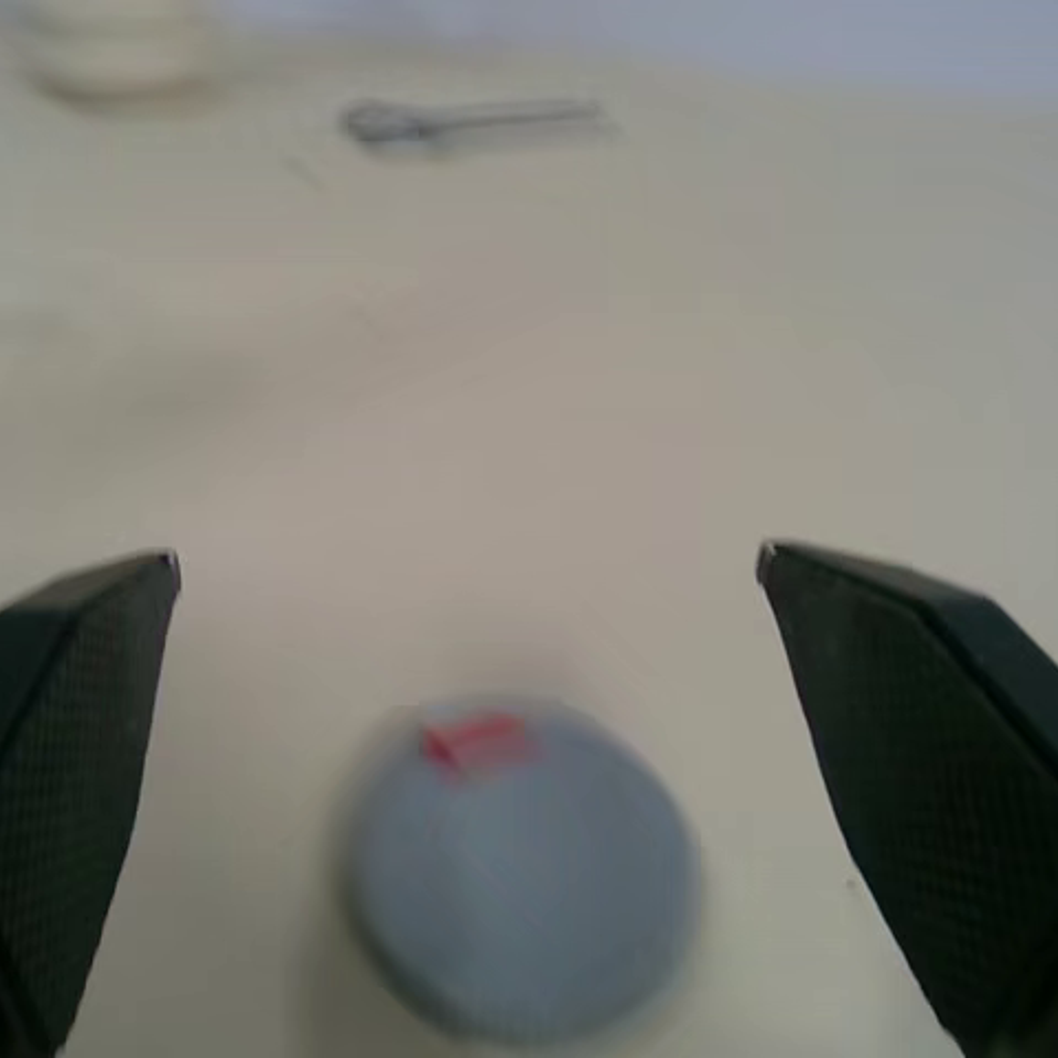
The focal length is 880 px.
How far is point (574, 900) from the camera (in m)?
0.128
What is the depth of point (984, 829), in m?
0.065
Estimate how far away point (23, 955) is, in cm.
6.3
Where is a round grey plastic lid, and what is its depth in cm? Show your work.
Pixel: (523, 860)
Edges: (392, 752), (642, 1001)
Size in the image = sqrt((642 - 392)^2 + (1001 - 752)^2) = 353 px
Physical size ≈ 5.3 cm
Distance = focal length * physical size / size in the image = 880 * 5.3 / 353 = 13.2 cm
